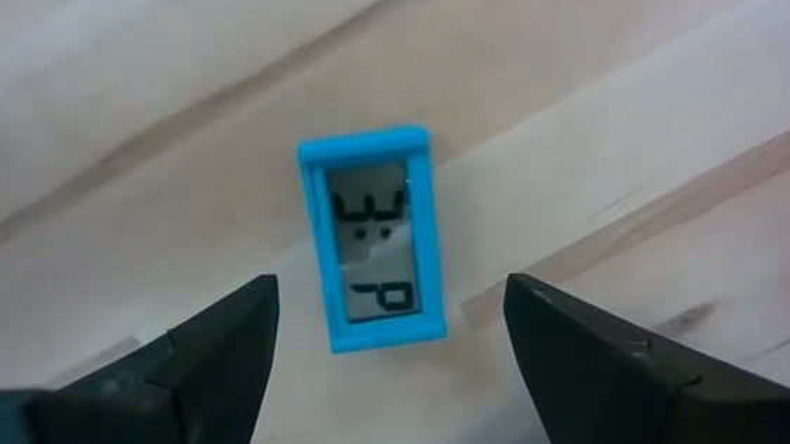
How far in front of the tool tip does the small blue timer at (x=366, y=170) sit along the approach axis, ignoring sideways offset? Report lengths in inches. No need to be exact. -> 1
Where do I need to move, side to side and up and down, to be pointing at the small blue timer at (x=366, y=170)? Report lengths in inches. No need to be exact. Count right and up as positive. -> [+0, +1]
